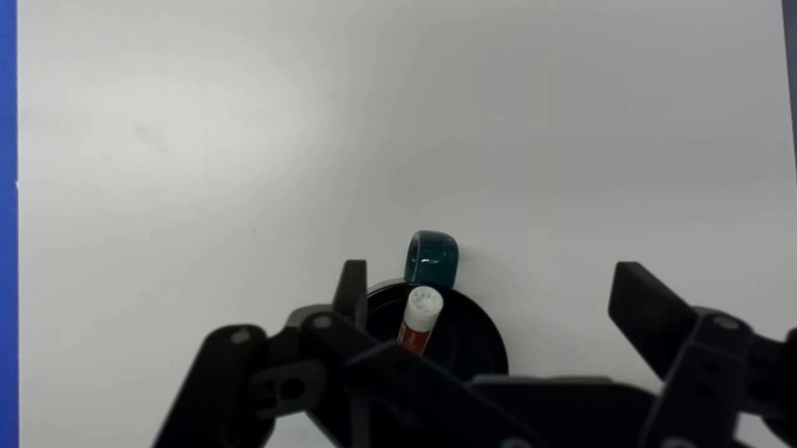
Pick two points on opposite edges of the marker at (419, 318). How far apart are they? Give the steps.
True span ≈ 1.8 cm
Edges: (404, 312), (434, 325)
Apparent span = √((434 - 404)² + (325 - 312)²) = 33 px
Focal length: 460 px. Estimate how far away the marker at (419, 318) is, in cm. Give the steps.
Distance = focal length · true span / apparent span = 460 · 1.8 / 33 = 25.1 cm
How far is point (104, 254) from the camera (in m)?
0.326
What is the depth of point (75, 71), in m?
0.330
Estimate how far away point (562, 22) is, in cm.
36.5
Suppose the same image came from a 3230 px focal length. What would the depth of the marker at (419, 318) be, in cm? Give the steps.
Distance = focal length · true span / apparent span = 3230 · 1.8 / 33 = 176.2 cm
